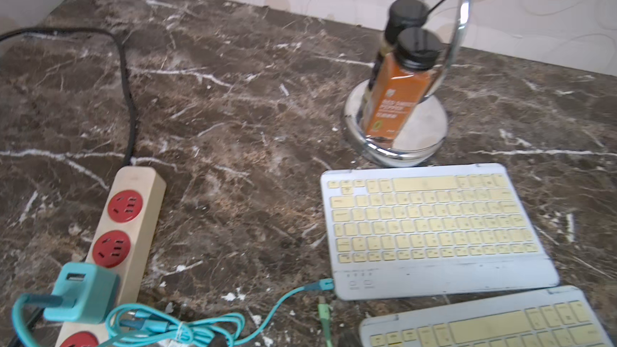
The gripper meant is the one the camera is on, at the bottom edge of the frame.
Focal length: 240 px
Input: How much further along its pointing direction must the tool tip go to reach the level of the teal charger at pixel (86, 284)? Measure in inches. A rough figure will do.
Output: 3 inches.
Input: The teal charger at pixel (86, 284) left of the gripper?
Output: Yes.
